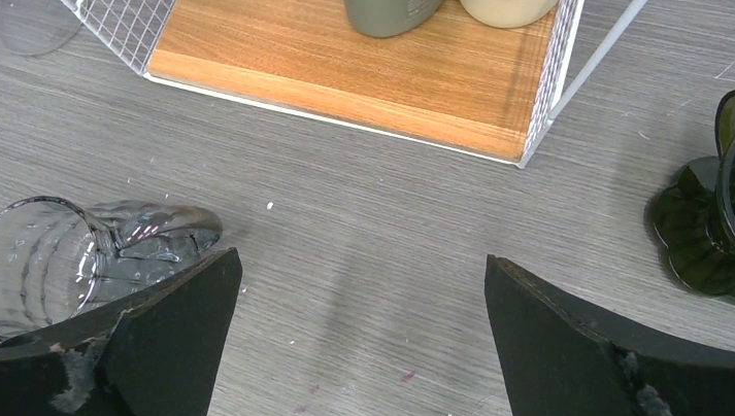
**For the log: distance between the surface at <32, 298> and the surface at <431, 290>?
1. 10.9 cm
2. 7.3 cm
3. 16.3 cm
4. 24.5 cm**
4

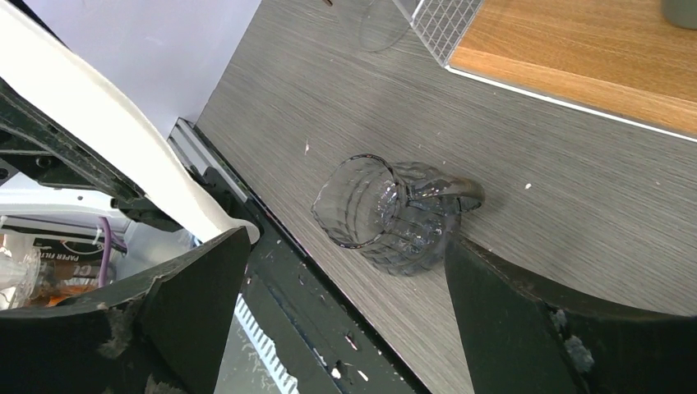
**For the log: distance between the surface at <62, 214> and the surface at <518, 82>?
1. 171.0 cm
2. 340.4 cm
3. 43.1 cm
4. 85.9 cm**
4

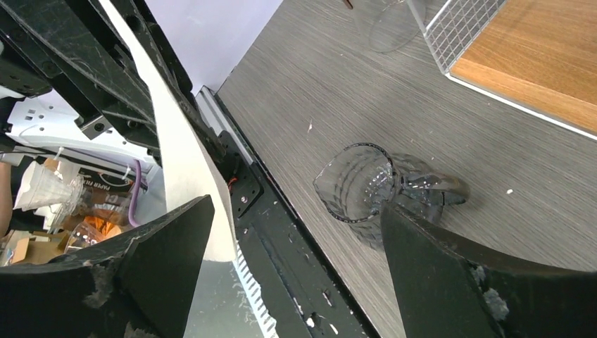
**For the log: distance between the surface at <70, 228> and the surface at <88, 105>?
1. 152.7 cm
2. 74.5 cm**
2

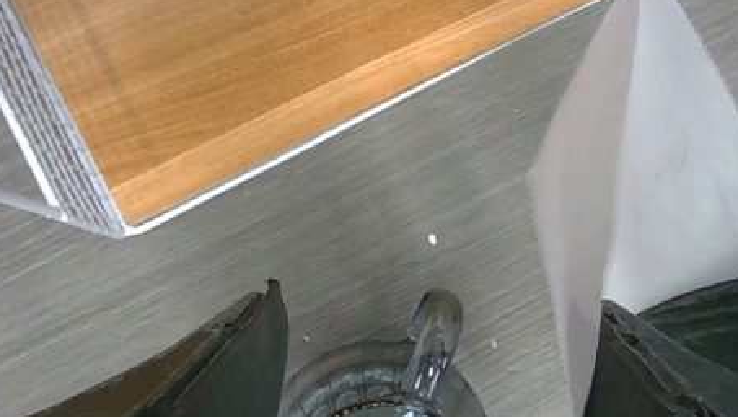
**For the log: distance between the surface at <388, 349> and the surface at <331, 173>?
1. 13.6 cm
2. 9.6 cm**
2

